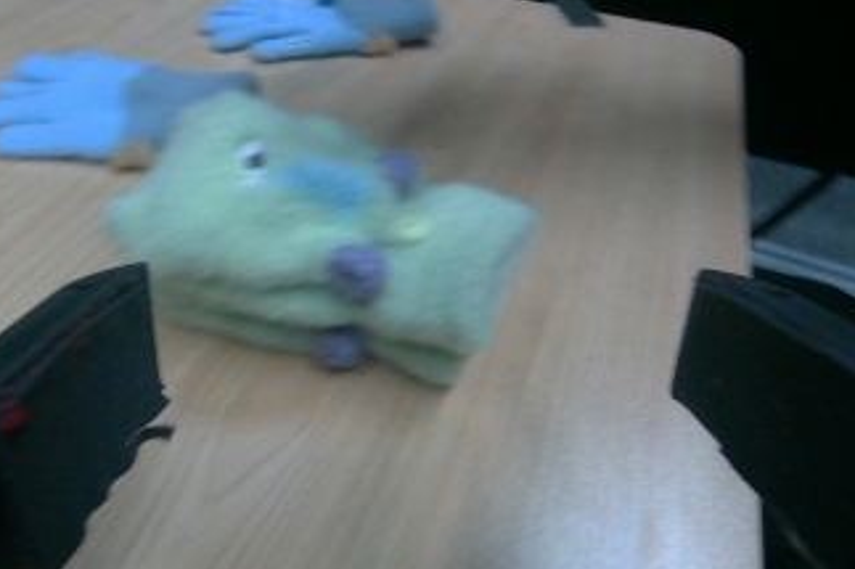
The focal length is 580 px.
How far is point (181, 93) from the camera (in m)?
0.26
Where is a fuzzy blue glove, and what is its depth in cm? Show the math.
Position in the image: (332, 25)
Edge pixels: (202, 28), (437, 20)
Span in pixels = √((437 − 202)² + (28 − 20)²) = 235 px
Real span ≈ 13.6 cm
Depth = focal length × real span ÷ span in pixels = 580 × 13.6 ÷ 235 = 33.6 cm
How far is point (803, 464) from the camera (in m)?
0.07
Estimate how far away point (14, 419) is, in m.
0.06
